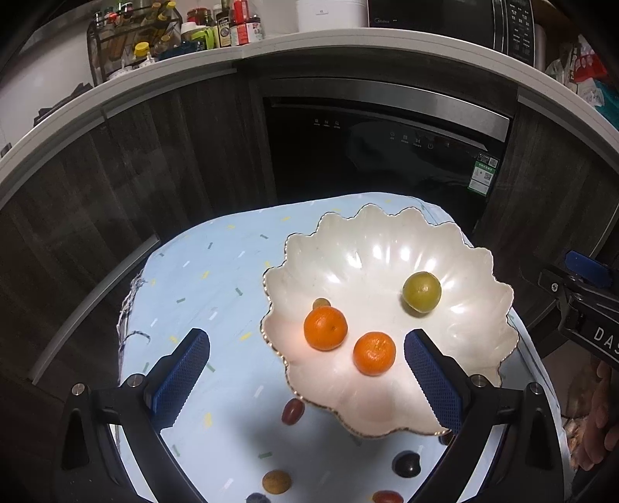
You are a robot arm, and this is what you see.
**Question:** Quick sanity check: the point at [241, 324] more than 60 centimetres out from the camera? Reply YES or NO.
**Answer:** NO

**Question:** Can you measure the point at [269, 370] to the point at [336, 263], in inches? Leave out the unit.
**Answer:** 6.3

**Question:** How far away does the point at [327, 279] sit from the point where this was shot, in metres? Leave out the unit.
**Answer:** 0.304

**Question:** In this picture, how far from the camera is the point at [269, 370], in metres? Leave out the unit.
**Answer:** 0.238

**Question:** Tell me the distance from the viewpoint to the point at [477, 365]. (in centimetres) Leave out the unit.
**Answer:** 18.1

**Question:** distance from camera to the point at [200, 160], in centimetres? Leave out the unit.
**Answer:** 51.6

